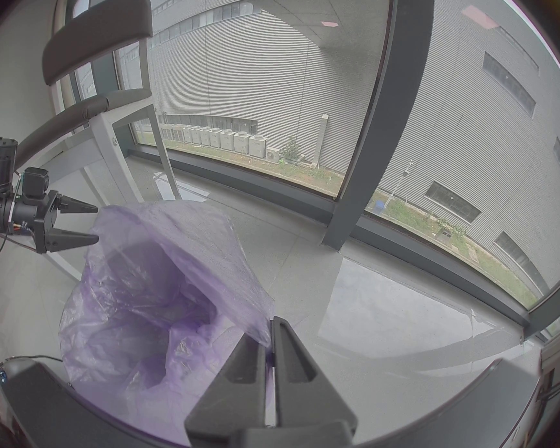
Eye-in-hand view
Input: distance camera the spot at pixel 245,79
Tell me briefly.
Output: That's 431 mm.
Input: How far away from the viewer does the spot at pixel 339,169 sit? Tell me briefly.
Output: Roughly 501 mm from the viewpoint.
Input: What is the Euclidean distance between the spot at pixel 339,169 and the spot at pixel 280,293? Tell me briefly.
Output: Just about 404 mm.
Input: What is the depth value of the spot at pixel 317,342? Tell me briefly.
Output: The depth is 336 mm.
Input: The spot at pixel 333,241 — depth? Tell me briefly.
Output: Around 493 mm.
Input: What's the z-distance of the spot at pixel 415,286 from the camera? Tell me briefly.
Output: It's about 439 mm away.
